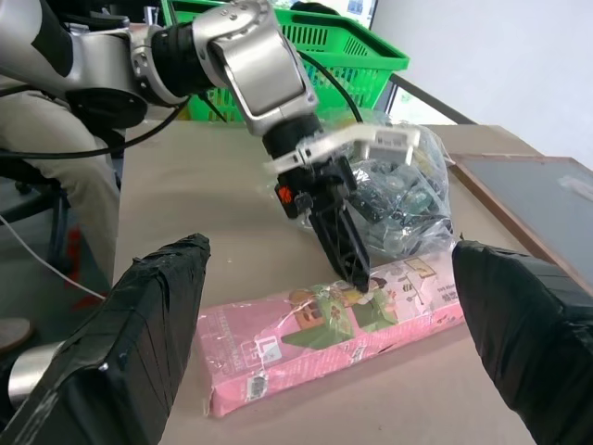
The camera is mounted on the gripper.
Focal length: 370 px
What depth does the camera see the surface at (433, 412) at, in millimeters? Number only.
271
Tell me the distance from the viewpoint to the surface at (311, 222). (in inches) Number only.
11.3
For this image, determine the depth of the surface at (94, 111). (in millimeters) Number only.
295
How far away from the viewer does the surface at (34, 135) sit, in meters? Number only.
0.863
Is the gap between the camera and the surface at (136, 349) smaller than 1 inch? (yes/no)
No.
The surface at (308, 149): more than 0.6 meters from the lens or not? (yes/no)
No.
